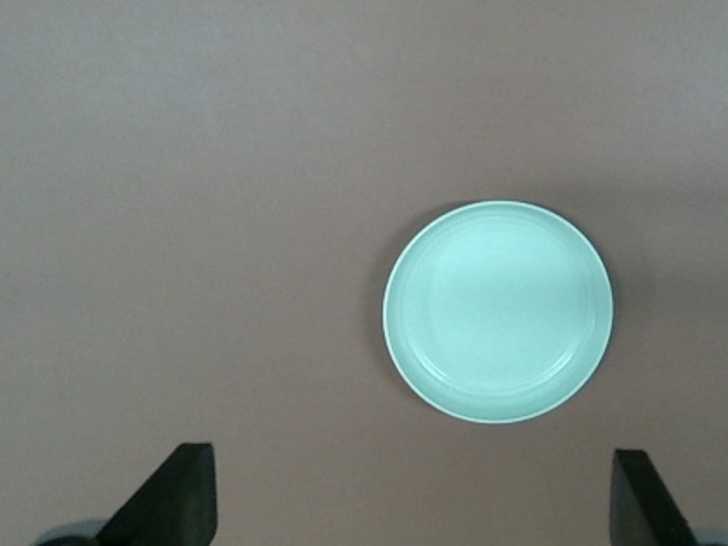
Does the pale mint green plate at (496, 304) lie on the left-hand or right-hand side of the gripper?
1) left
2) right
2
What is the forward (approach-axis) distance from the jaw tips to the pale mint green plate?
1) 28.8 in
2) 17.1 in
2
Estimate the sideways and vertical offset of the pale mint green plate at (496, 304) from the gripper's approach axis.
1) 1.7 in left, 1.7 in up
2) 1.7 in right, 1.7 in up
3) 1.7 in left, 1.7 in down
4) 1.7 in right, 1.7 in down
4
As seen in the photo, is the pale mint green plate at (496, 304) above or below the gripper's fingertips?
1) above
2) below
1
